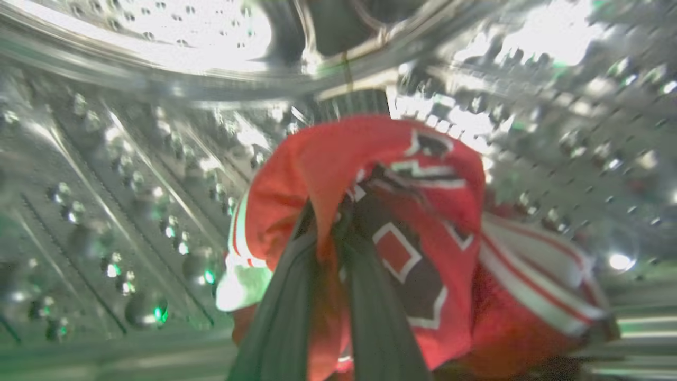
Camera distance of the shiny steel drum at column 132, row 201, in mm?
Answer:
220 millimetres
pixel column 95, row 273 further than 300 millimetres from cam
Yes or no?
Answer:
No
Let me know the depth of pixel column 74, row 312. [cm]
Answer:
18.5 centimetres
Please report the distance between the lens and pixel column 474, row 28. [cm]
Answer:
22.8 centimetres
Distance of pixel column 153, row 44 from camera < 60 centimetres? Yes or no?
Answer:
Yes
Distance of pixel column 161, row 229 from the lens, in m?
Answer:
0.225 metres
